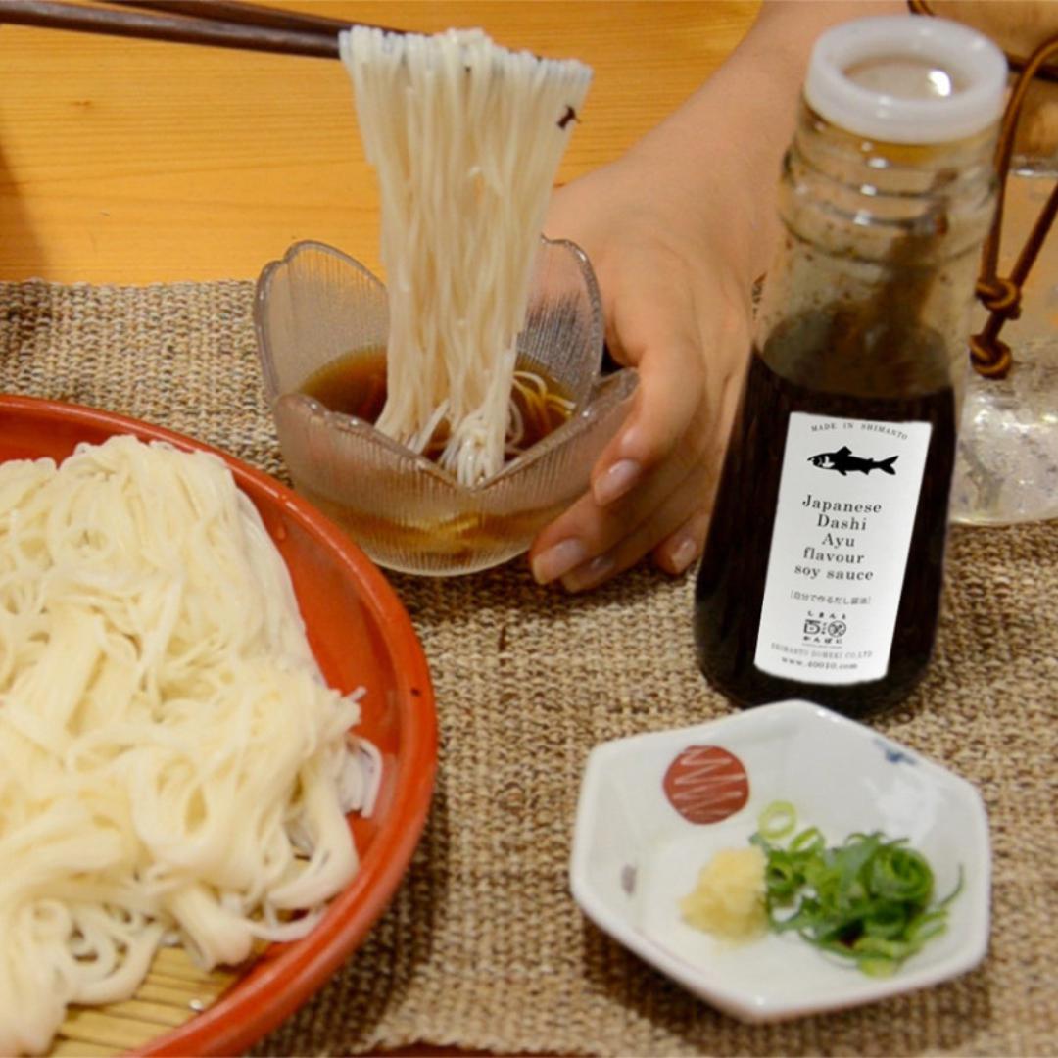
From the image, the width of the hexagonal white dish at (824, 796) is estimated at 97 mm.
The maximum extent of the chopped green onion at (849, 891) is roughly 47 mm.
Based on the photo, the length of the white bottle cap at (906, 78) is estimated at 43 mm.
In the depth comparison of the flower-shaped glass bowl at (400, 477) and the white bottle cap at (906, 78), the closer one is the white bottle cap.
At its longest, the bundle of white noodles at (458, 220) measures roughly 115 mm.
